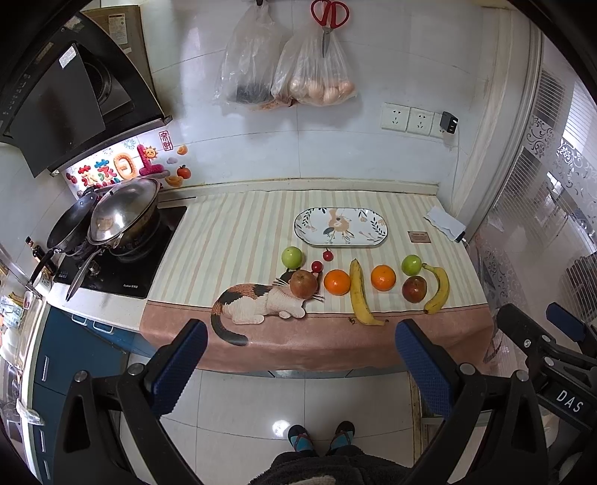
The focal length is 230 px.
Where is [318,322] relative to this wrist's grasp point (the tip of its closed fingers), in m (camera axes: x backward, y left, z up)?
(-0.379, -0.043, -0.123)

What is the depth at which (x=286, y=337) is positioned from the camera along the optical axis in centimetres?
48.8

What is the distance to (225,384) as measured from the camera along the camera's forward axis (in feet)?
3.54

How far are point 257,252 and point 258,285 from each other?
0.11 meters

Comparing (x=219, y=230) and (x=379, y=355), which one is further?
(x=219, y=230)

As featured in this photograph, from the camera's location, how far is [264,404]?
3.334ft

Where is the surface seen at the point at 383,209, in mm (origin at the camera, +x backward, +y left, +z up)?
(-749, -290, 152)

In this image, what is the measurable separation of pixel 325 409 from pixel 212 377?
0.65 meters

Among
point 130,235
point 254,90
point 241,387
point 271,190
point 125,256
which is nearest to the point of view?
point 254,90

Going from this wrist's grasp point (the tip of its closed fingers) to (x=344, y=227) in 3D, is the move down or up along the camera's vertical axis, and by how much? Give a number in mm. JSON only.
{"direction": "up", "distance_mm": 114}

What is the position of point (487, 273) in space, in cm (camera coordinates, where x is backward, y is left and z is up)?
(-66.7, -72.6, -7.9)

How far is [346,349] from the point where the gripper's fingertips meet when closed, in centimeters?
40.5

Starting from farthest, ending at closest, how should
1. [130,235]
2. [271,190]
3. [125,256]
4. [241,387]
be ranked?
[241,387]
[271,190]
[125,256]
[130,235]

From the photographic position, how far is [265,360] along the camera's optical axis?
524mm

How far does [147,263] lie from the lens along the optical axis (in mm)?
633

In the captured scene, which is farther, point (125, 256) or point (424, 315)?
point (125, 256)

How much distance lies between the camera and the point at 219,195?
835 mm

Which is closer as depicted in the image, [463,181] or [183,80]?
[183,80]

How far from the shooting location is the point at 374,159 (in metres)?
0.73

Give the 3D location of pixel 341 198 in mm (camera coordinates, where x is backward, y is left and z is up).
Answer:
(-790, -148, 194)

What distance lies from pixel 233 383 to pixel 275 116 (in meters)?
1.27

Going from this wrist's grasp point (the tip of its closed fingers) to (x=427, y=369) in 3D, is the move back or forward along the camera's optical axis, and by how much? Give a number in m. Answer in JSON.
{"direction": "back", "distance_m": 0.054}

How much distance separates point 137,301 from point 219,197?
49.0 cm

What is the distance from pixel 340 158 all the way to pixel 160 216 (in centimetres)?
67.0

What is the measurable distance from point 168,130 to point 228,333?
69.4 centimetres

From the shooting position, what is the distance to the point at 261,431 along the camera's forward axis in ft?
3.01

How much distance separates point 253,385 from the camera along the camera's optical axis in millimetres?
1084
